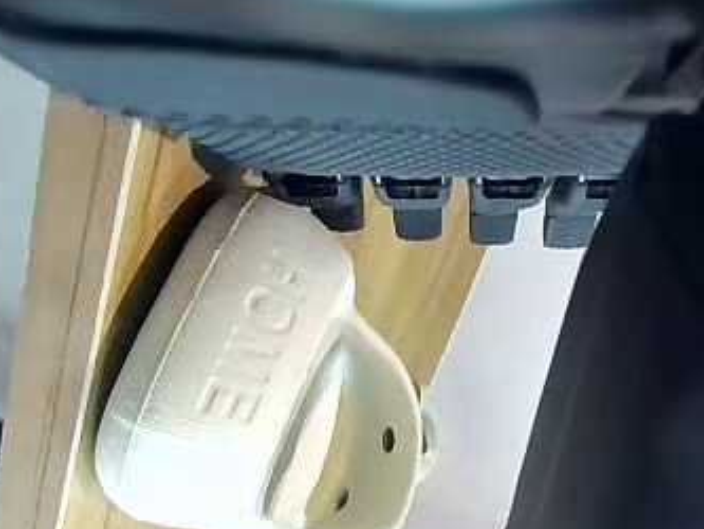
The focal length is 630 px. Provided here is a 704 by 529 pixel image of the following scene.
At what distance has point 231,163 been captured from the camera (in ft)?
0.465

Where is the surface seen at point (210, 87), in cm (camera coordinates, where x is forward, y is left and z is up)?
(7.2, 1.4, 1.8)

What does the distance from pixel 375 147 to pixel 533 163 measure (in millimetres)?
21

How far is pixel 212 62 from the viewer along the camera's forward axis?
0.218 ft

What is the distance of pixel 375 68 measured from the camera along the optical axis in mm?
64

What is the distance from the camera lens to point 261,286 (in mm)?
147

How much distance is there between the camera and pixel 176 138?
114 mm

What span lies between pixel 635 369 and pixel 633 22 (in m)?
0.029

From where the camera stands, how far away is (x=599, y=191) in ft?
0.360

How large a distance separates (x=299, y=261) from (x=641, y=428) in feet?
0.356

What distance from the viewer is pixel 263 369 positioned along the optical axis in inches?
5.81

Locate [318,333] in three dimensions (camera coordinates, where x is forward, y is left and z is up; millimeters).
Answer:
(159, 8, -17)

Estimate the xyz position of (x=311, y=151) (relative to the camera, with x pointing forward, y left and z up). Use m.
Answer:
(0.092, 0.005, 0.016)

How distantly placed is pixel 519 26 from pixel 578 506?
44 mm

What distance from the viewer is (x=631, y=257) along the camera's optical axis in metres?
0.052

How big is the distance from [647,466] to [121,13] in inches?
2.37

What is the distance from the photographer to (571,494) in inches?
2.23
